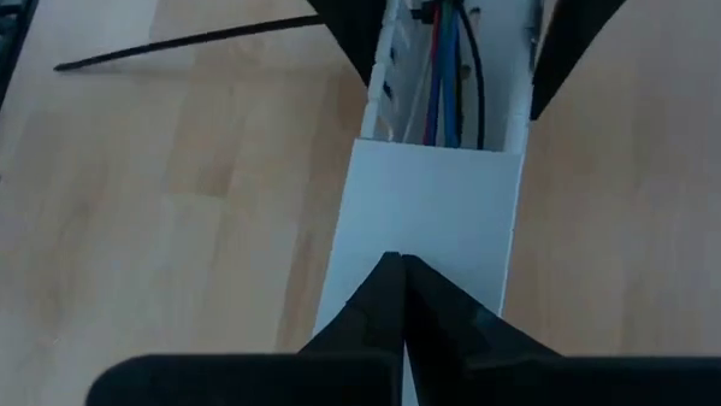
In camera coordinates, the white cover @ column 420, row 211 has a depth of 4.3 in.
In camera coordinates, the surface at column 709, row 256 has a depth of 5.1 in.
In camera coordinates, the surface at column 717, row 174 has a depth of 5.3 in.
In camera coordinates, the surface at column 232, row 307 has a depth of 7.2 in.
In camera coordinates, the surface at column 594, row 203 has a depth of 5.7 in.
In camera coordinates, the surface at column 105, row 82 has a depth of 9.4 in.
